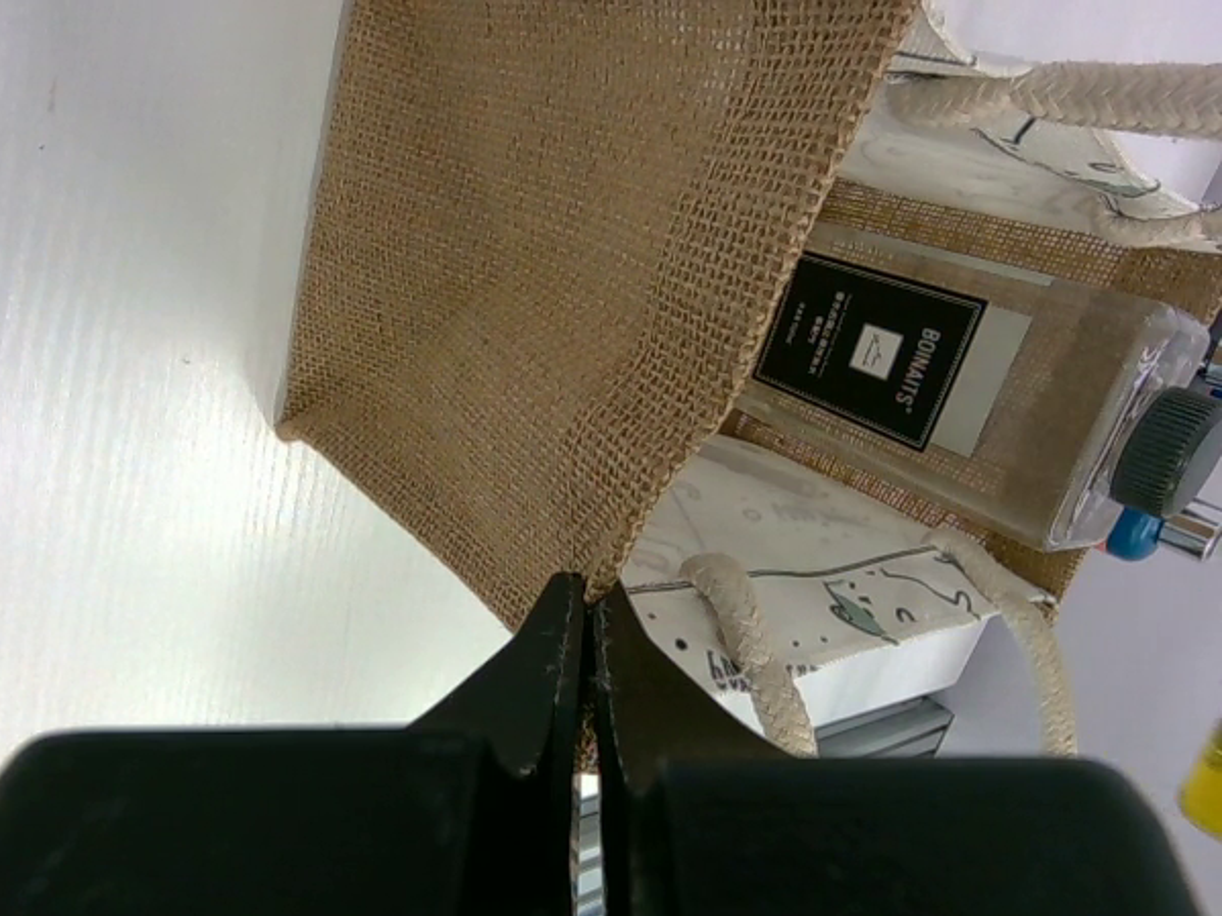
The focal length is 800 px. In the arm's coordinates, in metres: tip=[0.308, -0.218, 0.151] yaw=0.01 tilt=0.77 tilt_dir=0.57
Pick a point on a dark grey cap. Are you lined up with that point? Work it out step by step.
Dark grey cap: pixel (1165, 453)
Spot straight below the gripper: (310, 393)
Error right in the picture ≈ 0.165 m
Error up in the picture ≈ -0.007 m
Picture right, in the arm's axes = (cos(yaw), sin(yaw)) = (cos(0.01), sin(0.01)) = (1.000, 0.010)
Picture up, in the arm's axes = (-sin(yaw), cos(yaw)) = (-0.010, 1.000)
Move = error right * picture right + error up * picture up = 0.165 * (1.000, 0.010) + (-0.007) * (-0.010, 1.000) = (0.165, -0.005) m
New position = tip + move = (0.308, -0.218) + (0.165, -0.005) = (0.473, -0.223) m
Length of the move = sqrt(0.165^2 + (-0.005)^2) = 0.165 m
Lined up (within 0.02 m)? 0.165 >= 0.02, so no
